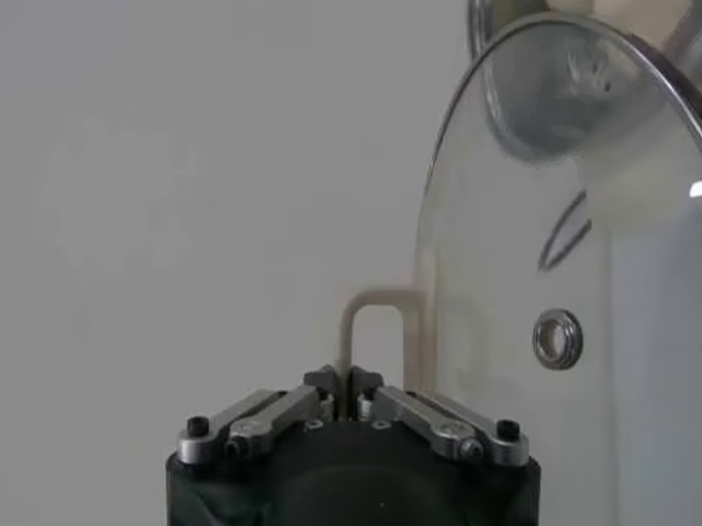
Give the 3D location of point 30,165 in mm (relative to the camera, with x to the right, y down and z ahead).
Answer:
(-367, -112, 509)

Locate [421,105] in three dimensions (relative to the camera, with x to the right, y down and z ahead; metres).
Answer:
(0.081, -0.185, 0.559)

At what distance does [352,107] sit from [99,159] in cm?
29.8

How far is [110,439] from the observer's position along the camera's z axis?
512 millimetres

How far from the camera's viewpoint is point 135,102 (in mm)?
523

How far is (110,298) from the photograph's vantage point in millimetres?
517

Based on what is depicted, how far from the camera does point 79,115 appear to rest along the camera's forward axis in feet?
1.690

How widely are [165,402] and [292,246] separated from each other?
0.751 ft

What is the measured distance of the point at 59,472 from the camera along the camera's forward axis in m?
0.505

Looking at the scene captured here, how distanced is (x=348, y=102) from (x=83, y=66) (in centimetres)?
30.8

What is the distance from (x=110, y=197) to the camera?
51.9 centimetres

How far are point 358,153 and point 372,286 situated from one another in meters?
0.154

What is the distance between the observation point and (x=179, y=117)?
0.528 m

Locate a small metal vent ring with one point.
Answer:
(555, 340)

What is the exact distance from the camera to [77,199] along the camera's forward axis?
1.690 feet
